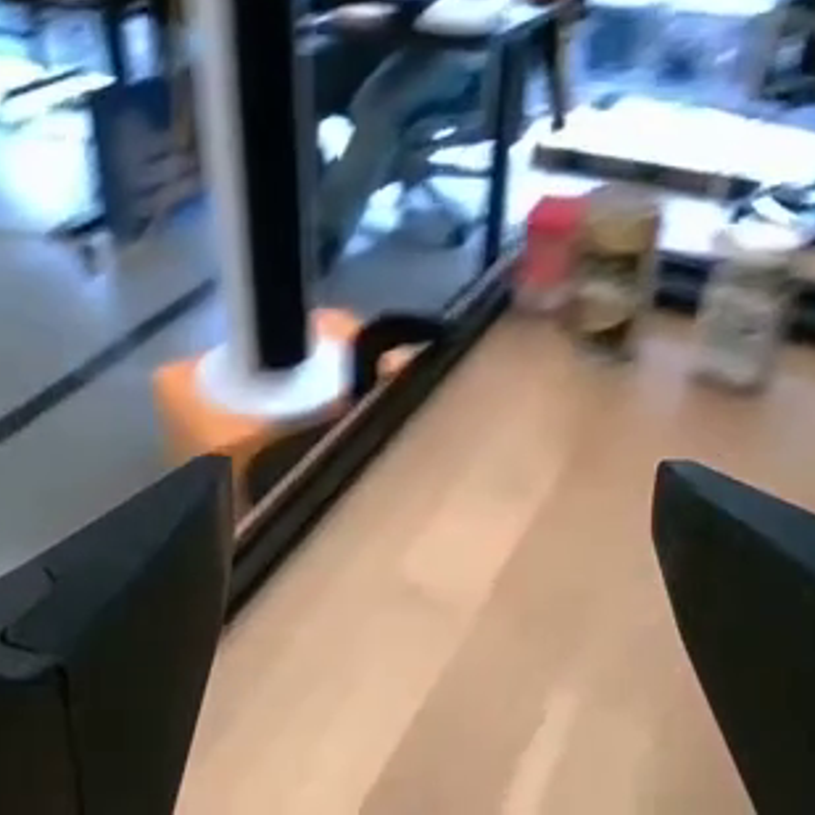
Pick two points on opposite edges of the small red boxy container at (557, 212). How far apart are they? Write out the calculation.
Physical span ≈ 8.3 cm
Edges: (538, 308), (559, 197)
Apparent span = sqrt((559 - 538)^2 + (308 - 197)^2) = 113 px
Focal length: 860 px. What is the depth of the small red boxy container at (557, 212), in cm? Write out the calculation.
Depth = focal length * physical span / apparent span = 860 * 8.3 / 113 = 63.2 cm
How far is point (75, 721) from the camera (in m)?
0.063
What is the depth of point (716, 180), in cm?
298.1
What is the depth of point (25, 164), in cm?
343.9
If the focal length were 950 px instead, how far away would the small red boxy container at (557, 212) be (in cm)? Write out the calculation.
Depth = focal length * physical span / apparent span = 950 * 8.3 / 113 = 69.8 cm
